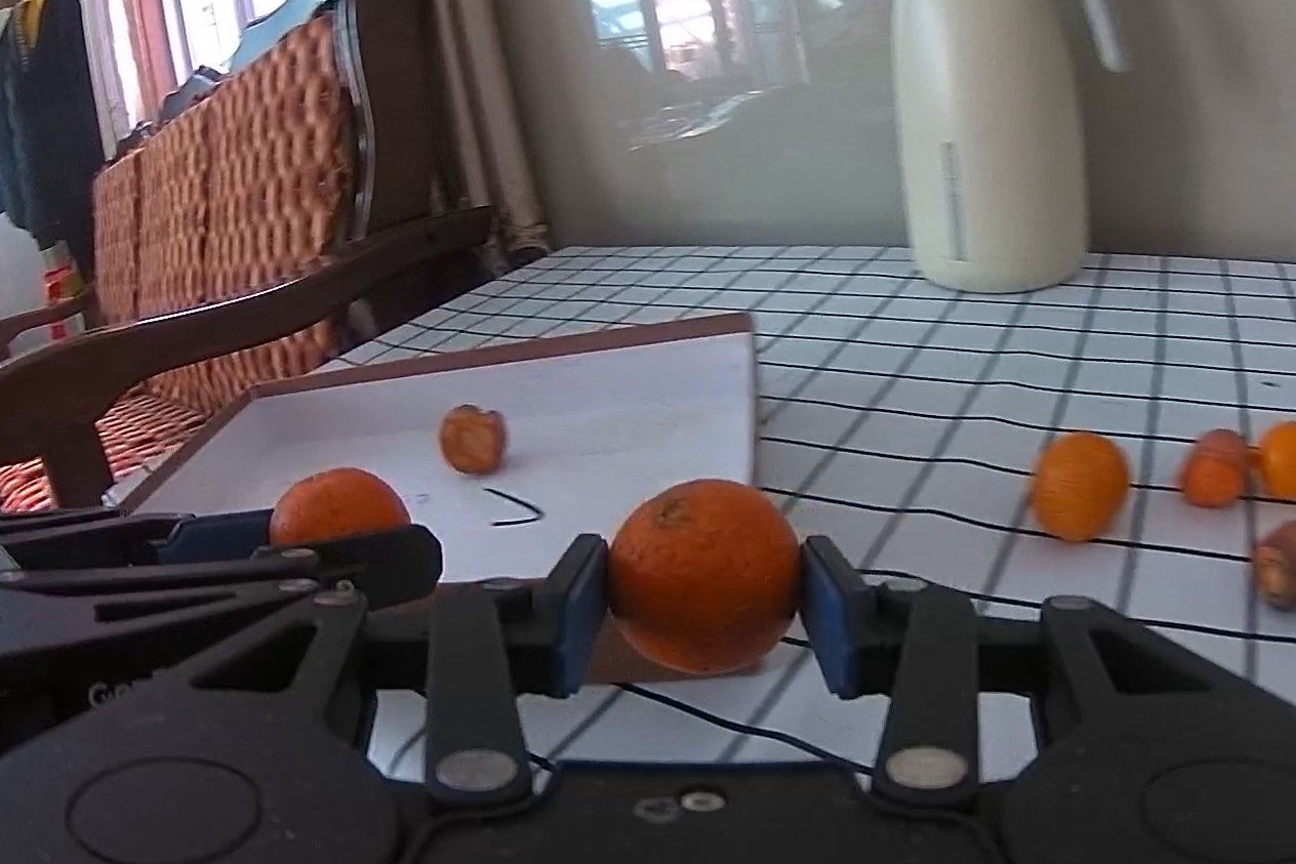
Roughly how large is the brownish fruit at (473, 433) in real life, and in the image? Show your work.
True size ≈ 3.5 cm
Opposite edges: (473, 406), (473, 475)
Apparent size = 475 - 406 = 69 px
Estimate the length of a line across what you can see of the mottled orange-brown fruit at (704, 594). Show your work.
True size ≈ 3.5 cm
Opposite edges: (704, 480), (704, 674)
Apparent size = 674 - 480 = 194 px
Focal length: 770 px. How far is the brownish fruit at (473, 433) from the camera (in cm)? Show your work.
Depth = focal length · true size / apparent size = 770 · 3.5 / 69 = 39.1 cm
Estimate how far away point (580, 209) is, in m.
0.878
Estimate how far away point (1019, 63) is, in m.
0.438
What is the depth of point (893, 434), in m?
0.360
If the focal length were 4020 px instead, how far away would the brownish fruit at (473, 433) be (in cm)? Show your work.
Depth = focal length · true size / apparent size = 4020 · 3.5 / 69 = 203.9 cm
